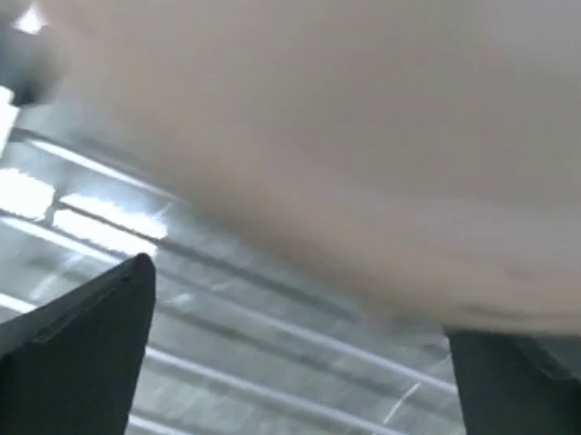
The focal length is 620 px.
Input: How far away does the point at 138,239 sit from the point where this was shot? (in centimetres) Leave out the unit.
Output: 22.5
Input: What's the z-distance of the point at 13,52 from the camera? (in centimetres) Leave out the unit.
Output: 20.4
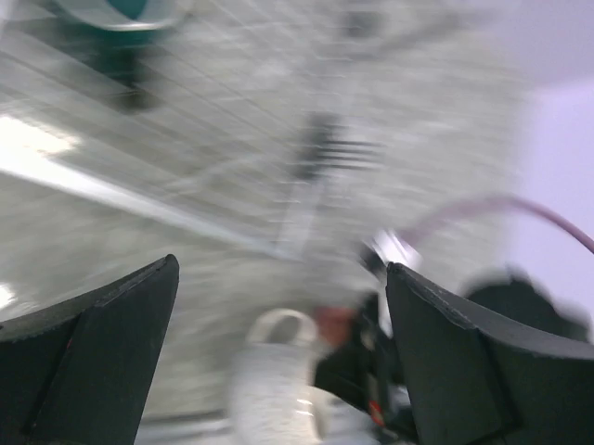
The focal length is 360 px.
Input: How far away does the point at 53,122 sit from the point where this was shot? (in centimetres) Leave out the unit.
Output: 32.6
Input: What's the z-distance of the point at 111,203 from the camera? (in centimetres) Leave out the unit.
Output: 35.8
